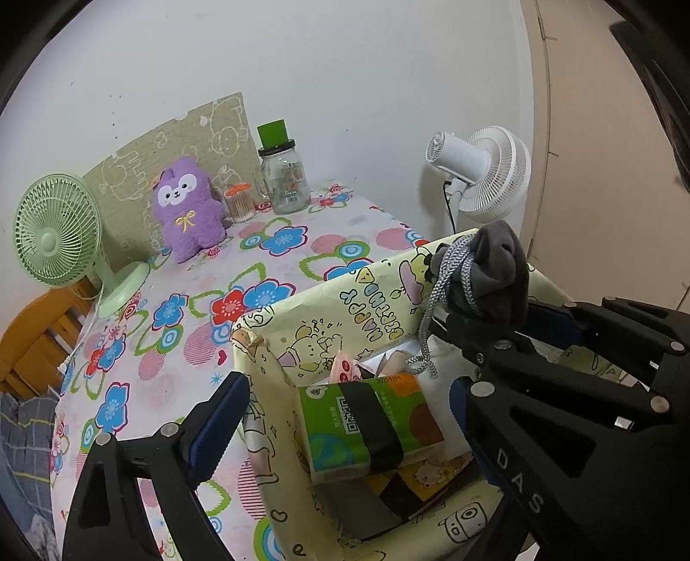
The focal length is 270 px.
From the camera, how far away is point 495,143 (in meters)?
0.524

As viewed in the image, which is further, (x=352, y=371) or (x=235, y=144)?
(x=235, y=144)

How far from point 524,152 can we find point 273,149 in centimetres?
58.6

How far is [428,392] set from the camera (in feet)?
0.480

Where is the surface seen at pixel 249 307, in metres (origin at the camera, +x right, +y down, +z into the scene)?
(-0.123, 0.007, 0.318)

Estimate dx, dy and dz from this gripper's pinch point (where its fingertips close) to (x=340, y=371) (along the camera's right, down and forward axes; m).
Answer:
(-0.005, 0.015, 0.056)

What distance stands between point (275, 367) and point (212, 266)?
0.323 meters

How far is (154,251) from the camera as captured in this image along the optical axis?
533 millimetres

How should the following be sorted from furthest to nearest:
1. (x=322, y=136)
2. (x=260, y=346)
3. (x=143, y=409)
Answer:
1. (x=322, y=136)
2. (x=143, y=409)
3. (x=260, y=346)

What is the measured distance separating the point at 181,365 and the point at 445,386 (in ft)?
0.935

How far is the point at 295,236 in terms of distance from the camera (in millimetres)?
429

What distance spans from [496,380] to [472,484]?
9.4 cm

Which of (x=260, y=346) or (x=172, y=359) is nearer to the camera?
(x=260, y=346)

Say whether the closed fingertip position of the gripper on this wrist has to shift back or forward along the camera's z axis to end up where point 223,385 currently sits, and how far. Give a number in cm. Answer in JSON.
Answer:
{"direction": "back", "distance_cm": 3.3}

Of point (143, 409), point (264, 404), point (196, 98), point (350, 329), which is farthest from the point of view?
point (196, 98)

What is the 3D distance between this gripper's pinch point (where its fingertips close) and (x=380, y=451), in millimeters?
45

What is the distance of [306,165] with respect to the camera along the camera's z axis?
1.934 feet

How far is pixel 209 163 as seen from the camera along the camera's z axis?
0.486 metres

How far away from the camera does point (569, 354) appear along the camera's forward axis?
0.126 m

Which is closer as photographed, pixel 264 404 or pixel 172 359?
pixel 264 404

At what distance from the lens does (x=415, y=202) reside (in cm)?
78.9

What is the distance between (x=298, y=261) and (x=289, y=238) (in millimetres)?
77

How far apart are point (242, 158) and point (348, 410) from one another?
0.596m

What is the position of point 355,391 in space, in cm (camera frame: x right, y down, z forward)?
(0.4, 5.1, 14.5)

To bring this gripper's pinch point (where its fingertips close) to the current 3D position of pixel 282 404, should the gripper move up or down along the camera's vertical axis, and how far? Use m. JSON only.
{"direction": "down", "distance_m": 0.030}

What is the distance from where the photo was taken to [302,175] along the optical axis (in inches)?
18.67

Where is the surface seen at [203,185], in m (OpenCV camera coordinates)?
(-0.292, -0.234, 0.441)
